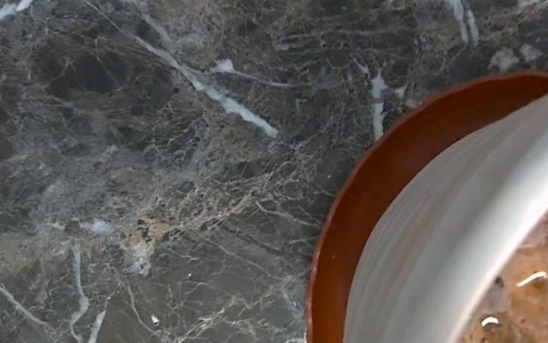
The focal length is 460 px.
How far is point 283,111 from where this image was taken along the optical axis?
0.24 meters

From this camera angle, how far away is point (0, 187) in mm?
264

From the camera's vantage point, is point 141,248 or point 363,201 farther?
point 141,248

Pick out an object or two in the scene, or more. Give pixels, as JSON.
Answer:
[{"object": "pot", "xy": [402, 296]}]

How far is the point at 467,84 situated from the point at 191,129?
14.0cm

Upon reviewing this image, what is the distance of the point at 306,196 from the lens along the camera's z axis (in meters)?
0.24

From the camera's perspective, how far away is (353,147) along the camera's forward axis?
0.24 meters

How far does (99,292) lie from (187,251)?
0.05 meters

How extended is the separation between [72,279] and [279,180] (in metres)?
0.11

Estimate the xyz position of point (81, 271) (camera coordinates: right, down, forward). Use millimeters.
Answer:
(-93, 48, 256)

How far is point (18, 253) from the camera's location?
261mm

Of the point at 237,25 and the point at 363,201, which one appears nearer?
the point at 363,201

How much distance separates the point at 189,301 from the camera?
0.25 meters

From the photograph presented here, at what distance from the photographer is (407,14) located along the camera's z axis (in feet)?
0.77

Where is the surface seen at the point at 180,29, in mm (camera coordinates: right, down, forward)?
(-44, -66, 253)

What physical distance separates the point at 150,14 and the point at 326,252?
14.3 centimetres

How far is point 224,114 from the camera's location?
24.7 centimetres
